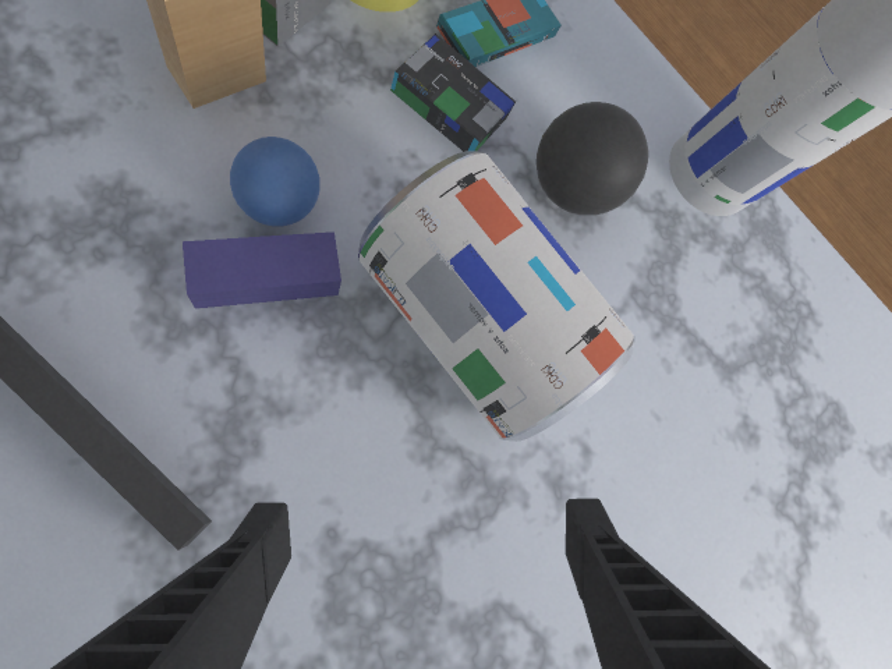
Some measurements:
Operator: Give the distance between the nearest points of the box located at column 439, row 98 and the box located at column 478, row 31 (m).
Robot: 0.007
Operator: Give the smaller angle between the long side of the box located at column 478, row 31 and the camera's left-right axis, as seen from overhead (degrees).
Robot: 32
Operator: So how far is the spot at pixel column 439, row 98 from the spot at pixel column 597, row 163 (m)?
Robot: 0.090
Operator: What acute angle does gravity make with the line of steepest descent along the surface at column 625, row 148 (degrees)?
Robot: 70
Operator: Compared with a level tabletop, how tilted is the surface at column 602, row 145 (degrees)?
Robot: 24
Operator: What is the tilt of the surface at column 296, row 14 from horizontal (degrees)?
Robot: 90
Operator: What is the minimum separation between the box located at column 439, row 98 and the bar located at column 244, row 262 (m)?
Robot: 0.092
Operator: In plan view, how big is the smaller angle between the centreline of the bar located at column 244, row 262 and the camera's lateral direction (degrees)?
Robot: 10
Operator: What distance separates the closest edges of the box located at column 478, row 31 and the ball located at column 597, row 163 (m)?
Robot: 0.060
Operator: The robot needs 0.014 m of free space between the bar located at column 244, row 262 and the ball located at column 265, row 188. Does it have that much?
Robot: No.
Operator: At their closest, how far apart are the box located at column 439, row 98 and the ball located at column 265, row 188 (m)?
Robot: 0.071
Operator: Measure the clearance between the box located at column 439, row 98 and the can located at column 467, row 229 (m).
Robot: 0.033
